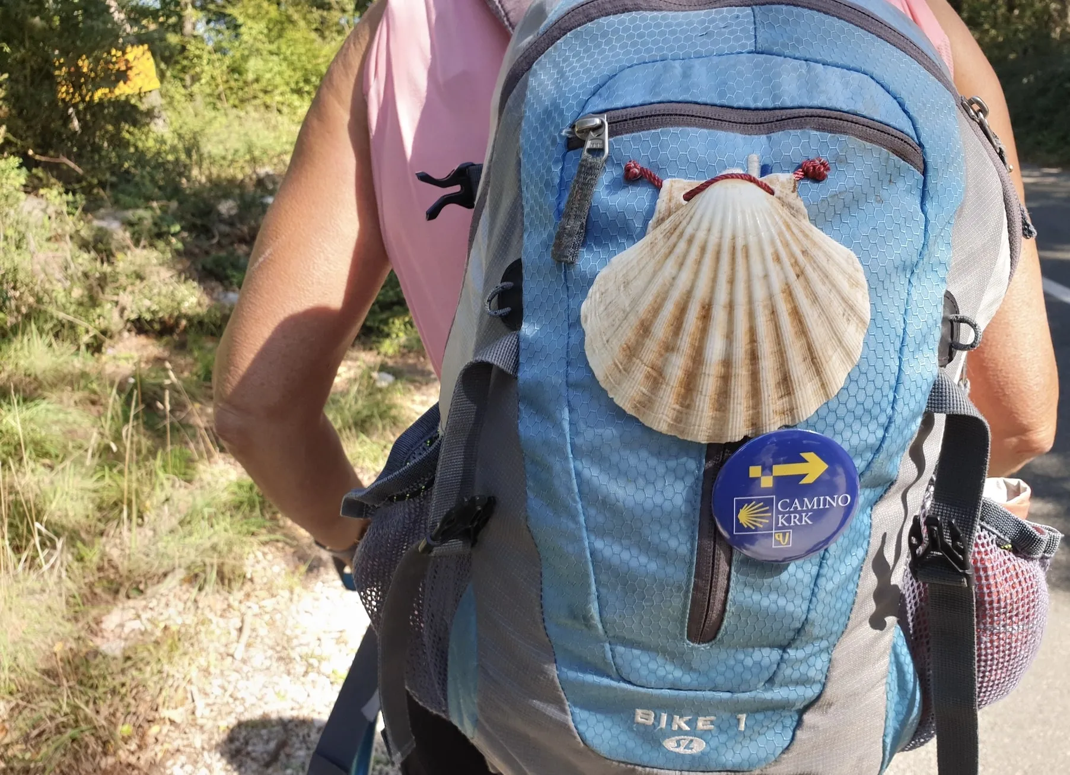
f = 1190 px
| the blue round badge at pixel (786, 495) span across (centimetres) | 5.9 |
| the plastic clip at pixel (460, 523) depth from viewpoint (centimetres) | 52.0 |
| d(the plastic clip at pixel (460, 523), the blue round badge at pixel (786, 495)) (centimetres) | 14.2 |
